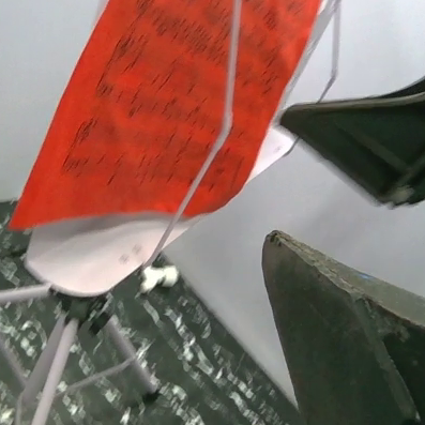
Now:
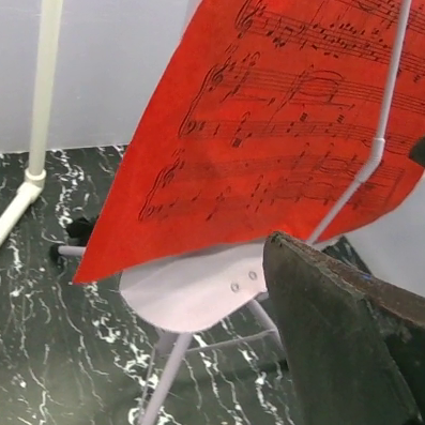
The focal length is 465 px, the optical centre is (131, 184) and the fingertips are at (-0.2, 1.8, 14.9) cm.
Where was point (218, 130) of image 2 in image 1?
[120, 97]
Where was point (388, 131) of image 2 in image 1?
[230, 123]
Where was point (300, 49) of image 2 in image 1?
[172, 41]
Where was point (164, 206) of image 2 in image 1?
[80, 162]
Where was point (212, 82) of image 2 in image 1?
[119, 52]
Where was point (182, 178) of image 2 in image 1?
[94, 137]
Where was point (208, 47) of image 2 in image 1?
[118, 22]
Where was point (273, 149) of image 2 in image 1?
[154, 126]
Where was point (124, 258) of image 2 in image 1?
[48, 210]
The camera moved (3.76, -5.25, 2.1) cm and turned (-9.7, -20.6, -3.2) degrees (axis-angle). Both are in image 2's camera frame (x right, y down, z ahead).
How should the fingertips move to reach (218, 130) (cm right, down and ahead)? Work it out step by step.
Match in image 1: (120, 97)
Lens distortion: small
With the camera's turn undone = (120, 97) rotated by (9.7, 20.6, 3.2) degrees = (306, 7)
Disparity in y = 7 − 130 = -123 px
Pixels from centre = 7 − 184 = -177 px
Depth = (focal length × move down − pixels from centre × move ahead) / disparity = (465 × (-5.25) − (-177) × 2.1) / (-123) = (-2441.25 − (-371.7)) / (-123) = -2069.55 / (-123) = 16.8 cm
Right of the camera = (x − centre x) × depth / focal length = (218 − 131) × 16.8 / 465 = 3.1 cm
Down from the camera = (y − centre y) × depth / focal length = (130 − 184) × 16.8 / 465 = -2.0 cm
From the fingertips = (right, down, depth) − fingertips = (3.1, -2.0, 16.8) − (-0.2, 1.8, 14.9) = (3.3, -3.8, 1.9) cm
Would the fingertips close on that exact spot? no
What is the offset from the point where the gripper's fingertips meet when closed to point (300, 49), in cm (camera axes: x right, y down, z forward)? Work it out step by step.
Match in image 1: (172, 41)
Lens distortion: small
With the camera's turn undone = (172, 41) rotated by (9.7, 20.6, 3.2) degrees = (378, -66)
Disparity in y = -66 − 49 = -115 px
Pixels from centre = -66 − 184 = -250 px
Depth = (focal length × move down − pixels from centre × move ahead) / disparity = (465 × (-5.25) − (-250) × 2.1) / (-115) = (-2441.25 − (-525)) / (-115) = -1916.25 / (-115) = 16.7 cm
Right of the camera = (x − centre x) × depth / focal length = (300 − 131) × 16.7 / 465 = 6.1 cm
Down from the camera = (y − centre y) × depth / focal length = (49 − 184) × 16.7 / 465 = -4.8 cm
From the fingertips = (right, down, depth) − fingertips = (6.1, -4.8, 16.7) − (-0.2, 1.8, 14.9) = (6.3, -6.6, 1.8) cm
Would the fingertips close on that exact spot? no
